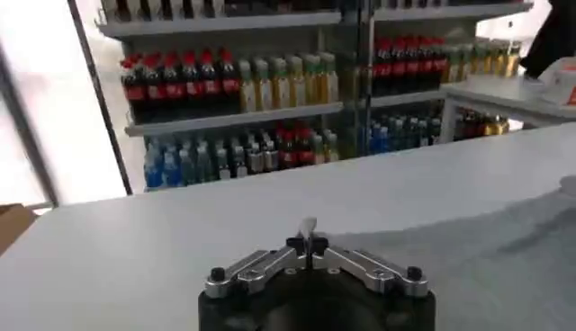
* **the shirt @ (504, 252) depth from viewpoint:** 0.31 m.
* **point (244, 56) depth value:** 1.46 m.
* **nearer the camera, point (190, 160) or point (31, 71):** Point (190, 160).
* **farther from lens, point (49, 129) or point (323, 134):** Point (49, 129).
* **estimated 3D distance, the shirt @ (504, 252) to point (323, 134):** 1.14 m.
